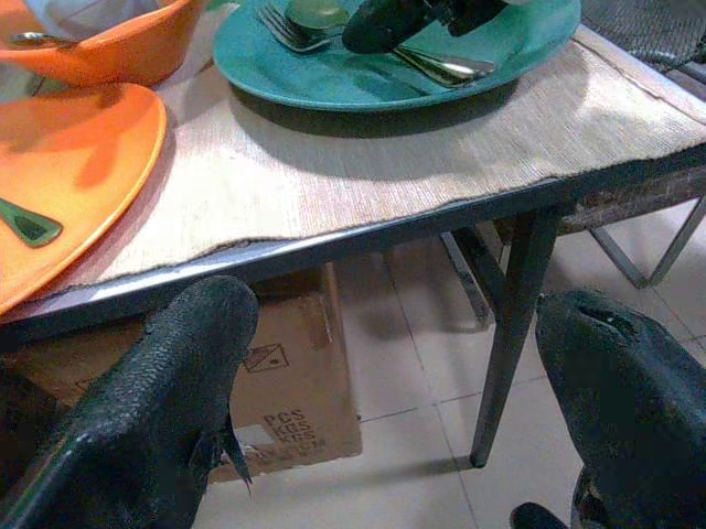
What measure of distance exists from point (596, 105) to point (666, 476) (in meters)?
0.237

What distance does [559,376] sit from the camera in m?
0.091

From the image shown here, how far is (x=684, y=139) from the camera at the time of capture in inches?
8.67

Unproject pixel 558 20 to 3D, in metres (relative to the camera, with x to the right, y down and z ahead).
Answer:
(0.119, -0.144, 0.264)

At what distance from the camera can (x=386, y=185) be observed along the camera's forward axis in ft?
0.746

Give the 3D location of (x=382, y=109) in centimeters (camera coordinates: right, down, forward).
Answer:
(1.3, -7.8, 22.6)

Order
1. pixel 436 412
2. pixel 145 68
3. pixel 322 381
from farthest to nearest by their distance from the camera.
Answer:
pixel 436 412 → pixel 322 381 → pixel 145 68

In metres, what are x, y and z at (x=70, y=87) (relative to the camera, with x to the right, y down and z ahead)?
(-0.199, -0.123, 0.311)

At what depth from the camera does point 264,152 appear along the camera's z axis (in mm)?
255

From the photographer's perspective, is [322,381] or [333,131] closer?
[333,131]

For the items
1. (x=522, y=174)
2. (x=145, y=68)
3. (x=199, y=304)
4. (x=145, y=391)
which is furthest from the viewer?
(x=145, y=68)

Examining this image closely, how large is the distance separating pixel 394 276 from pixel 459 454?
1.182 ft

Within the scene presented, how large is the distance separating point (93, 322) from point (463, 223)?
0.189 metres

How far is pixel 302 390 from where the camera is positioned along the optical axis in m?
0.581

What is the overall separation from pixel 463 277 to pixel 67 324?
2.564 feet

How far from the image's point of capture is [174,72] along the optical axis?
328 mm

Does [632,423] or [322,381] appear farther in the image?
[322,381]

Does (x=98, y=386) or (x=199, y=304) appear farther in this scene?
(x=199, y=304)

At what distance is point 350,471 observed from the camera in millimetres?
793

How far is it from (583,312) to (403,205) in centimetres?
14.1

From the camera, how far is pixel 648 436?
0.065m

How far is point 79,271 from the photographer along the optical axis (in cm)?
21.7

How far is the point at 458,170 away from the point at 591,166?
6.4 centimetres
